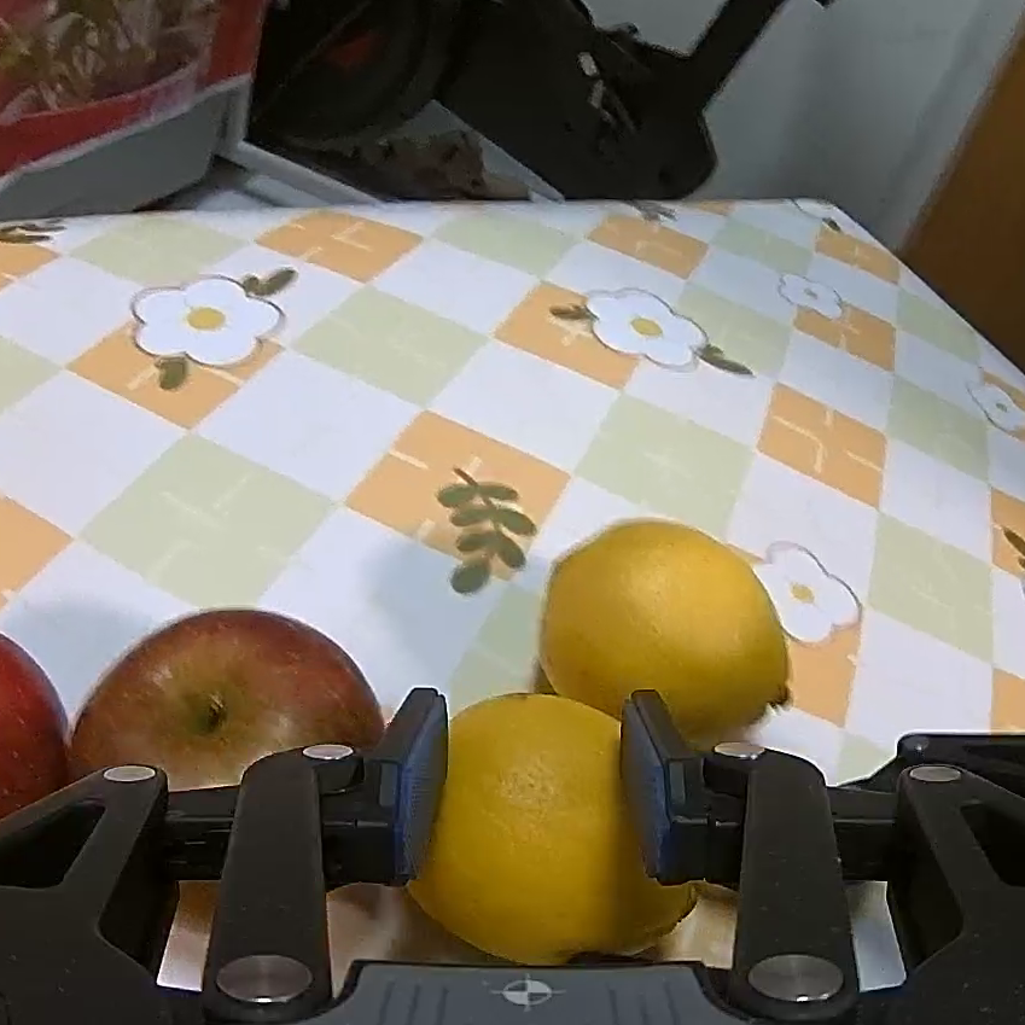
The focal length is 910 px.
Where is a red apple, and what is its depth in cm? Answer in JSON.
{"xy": [221, 688], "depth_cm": 15.5}
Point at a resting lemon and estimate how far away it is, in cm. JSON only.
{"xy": [657, 607], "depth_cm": 20.4}
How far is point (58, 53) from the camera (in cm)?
79.5
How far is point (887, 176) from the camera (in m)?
1.261
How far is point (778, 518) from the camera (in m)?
0.318
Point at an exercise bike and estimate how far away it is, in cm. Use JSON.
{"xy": [376, 24], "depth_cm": 112.9}
